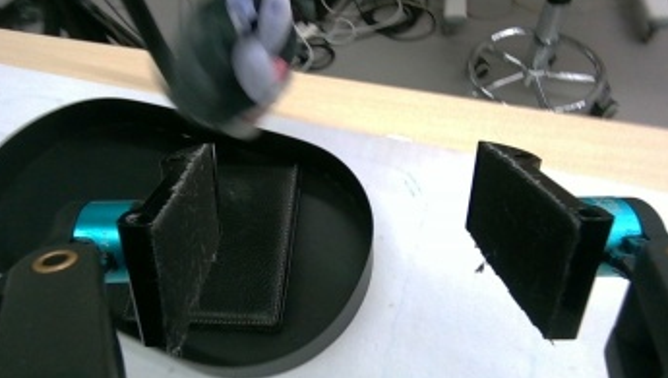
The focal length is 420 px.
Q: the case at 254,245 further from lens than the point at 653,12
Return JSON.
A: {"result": false}
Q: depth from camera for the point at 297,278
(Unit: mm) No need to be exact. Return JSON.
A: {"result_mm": 253}
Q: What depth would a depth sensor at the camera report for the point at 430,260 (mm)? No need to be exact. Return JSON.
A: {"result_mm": 255}
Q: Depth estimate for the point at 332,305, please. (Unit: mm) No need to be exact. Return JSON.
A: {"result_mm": 241}
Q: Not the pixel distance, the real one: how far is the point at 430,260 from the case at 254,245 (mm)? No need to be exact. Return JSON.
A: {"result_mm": 106}
